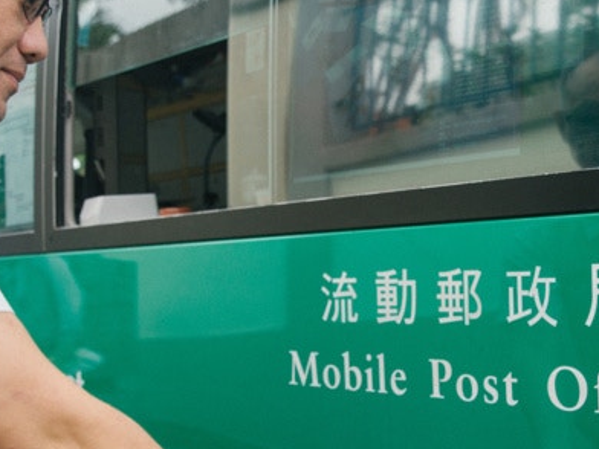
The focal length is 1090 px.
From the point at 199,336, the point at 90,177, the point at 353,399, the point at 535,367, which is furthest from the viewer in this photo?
the point at 90,177

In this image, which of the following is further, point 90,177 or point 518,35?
point 90,177

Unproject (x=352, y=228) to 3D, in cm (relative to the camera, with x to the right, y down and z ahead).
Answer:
(9, 1, 186)

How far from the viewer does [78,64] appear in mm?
2747

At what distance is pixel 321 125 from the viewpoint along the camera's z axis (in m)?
2.04

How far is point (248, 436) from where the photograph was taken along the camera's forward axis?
2.07m

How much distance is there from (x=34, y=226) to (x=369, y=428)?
52.8 inches

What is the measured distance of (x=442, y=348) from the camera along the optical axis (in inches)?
65.9

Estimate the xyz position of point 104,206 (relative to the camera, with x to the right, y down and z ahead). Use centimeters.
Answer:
(-46, -4, 262)

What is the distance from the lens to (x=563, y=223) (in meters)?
1.52

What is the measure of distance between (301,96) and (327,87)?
75mm

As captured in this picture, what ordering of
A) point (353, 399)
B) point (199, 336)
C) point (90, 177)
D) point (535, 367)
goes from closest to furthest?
point (535, 367) → point (353, 399) → point (199, 336) → point (90, 177)

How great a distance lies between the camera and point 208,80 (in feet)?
7.87

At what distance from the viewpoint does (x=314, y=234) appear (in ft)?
6.34

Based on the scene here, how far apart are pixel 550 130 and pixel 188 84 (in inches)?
41.4

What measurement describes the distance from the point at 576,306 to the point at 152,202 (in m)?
1.26

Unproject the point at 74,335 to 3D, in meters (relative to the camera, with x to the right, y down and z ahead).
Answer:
(-0.53, 0.26, 2.59)

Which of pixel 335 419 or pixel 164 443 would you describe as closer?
pixel 335 419

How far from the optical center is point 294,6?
213 centimetres

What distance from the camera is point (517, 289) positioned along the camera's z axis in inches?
61.6

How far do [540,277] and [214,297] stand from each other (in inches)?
31.2

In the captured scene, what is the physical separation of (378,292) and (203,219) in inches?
22.1

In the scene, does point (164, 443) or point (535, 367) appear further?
point (164, 443)
